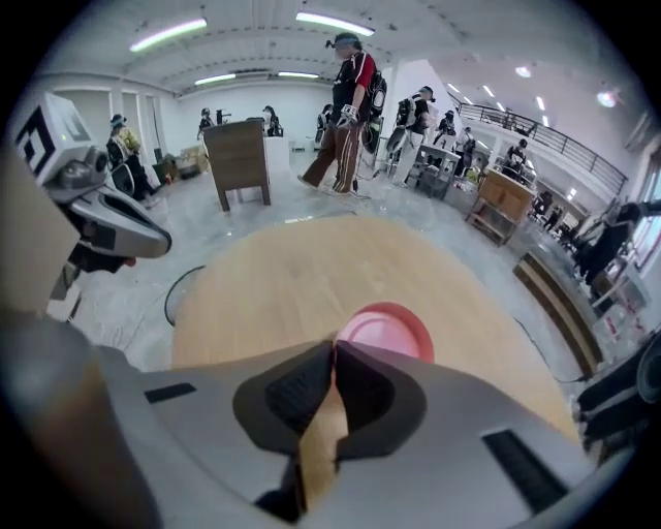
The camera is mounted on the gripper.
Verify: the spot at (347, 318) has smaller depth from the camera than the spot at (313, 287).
yes
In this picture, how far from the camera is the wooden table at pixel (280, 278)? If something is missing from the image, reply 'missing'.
0.214m
